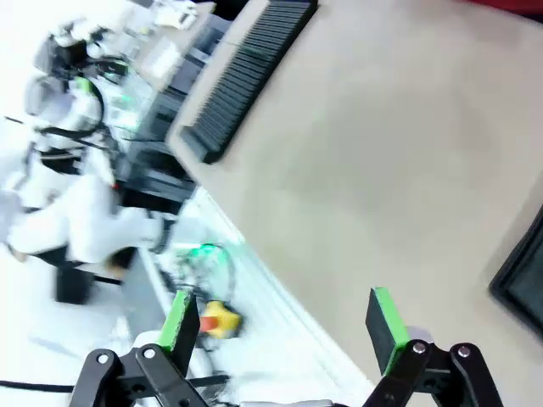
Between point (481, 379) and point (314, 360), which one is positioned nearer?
point (481, 379)

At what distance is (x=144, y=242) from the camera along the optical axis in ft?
2.75

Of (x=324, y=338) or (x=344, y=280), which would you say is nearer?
(x=344, y=280)

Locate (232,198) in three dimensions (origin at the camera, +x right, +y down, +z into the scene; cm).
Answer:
(-8.4, -2.4, 64.1)

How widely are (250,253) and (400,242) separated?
47.3 centimetres

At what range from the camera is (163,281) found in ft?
3.32

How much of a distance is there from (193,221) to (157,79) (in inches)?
46.96

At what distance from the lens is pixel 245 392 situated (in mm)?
694

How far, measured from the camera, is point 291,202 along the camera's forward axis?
1.746 feet

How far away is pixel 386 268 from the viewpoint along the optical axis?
39.1 cm

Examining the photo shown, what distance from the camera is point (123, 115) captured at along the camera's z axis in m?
1.78

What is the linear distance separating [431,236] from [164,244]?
2.398 feet

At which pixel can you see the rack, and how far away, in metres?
(247, 71), 0.677 metres

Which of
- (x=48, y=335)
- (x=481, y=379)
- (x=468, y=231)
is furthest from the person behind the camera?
(x=48, y=335)

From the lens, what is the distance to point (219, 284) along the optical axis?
85.0 centimetres

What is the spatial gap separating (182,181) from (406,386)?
2266 mm

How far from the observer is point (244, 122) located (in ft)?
2.21

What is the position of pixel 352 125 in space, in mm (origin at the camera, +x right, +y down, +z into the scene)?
(131, -139, 477)
